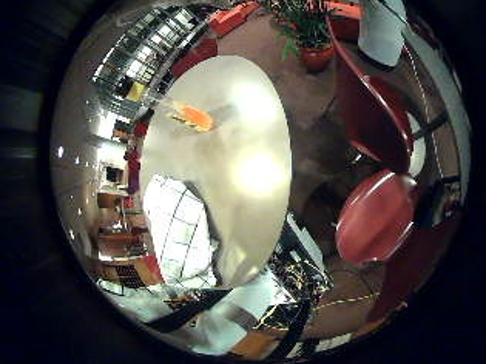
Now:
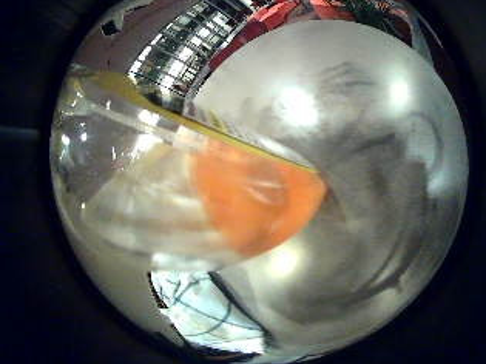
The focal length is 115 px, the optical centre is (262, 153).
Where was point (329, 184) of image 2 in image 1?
[213, 120]
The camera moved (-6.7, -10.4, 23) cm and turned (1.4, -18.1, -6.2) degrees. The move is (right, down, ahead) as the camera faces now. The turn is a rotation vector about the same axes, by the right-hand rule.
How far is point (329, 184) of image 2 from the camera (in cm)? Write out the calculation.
Same point in image 1: (213, 120)
Lens distortion: too large to triangulate
Depth by eye ≈ 6.8 cm
